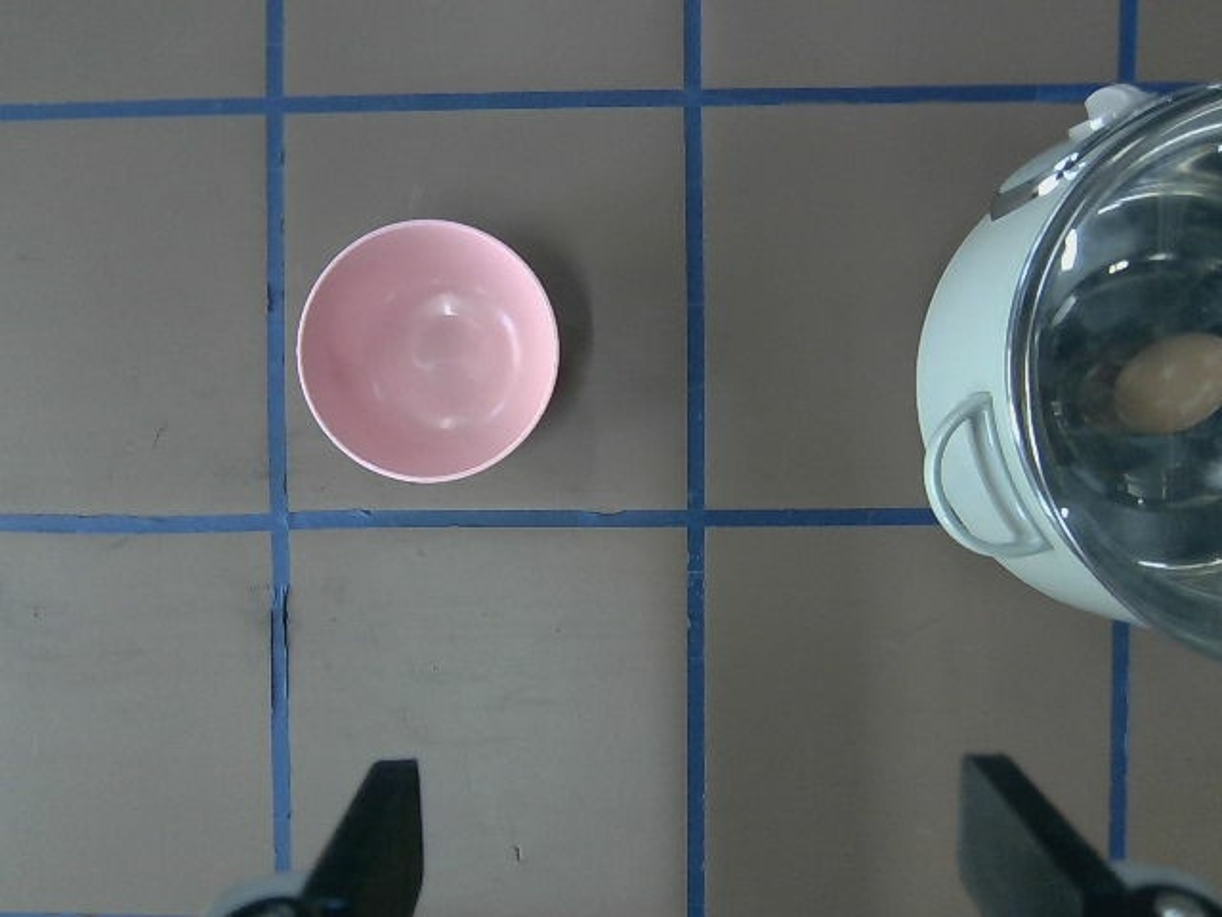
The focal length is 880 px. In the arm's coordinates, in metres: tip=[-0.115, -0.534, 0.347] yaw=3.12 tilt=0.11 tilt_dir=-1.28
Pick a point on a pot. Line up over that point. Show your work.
Pot: at (984, 461)
Spot straight below the gripper: (658, 559)
Gap right in the image ≈ 0.141 m
Gap up in the image ≈ 0.056 m
Image right, in the arm's axes = (cos(yaw), sin(yaw)) = (cos(3.12), sin(3.12)) = (-1.000, 0.022)
Image up, in the arm's axes = (-sin(yaw), cos(yaw)) = (-0.022, -1.000)
Move = gap right × image right + gap up × image up = 0.141 × (-1.000, 0.022) + 0.056 × (-0.022, -1.000) = (-0.142, -0.053) m
Goal = tip + move = (-0.115, -0.534) + (-0.142, -0.053) = (-0.257, -0.587) m
Distance to move = √((-0.142)² + (-0.053)²) = 0.152 m
Already lined up (within 0.02 m)? 0.152 ≥ 0.02, so no
